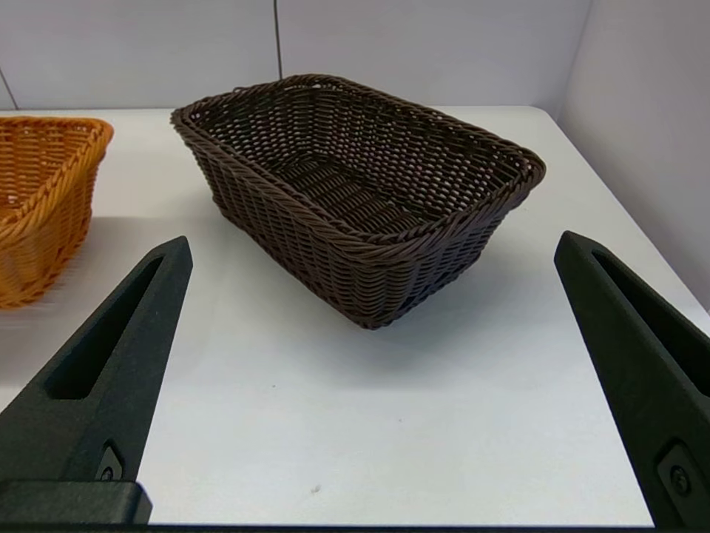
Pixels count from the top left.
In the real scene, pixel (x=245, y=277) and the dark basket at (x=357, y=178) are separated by 17.4 centimetres, point to point.
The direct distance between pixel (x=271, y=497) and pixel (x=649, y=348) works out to 22.4 centimetres.
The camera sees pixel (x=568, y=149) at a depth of 57.3 centimetres.
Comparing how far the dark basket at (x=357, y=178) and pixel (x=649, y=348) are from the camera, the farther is the dark basket at (x=357, y=178).
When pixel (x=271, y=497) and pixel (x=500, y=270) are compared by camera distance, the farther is pixel (x=500, y=270).
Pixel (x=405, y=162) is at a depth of 45.5 centimetres.
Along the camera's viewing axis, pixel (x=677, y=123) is 44.5 centimetres out.
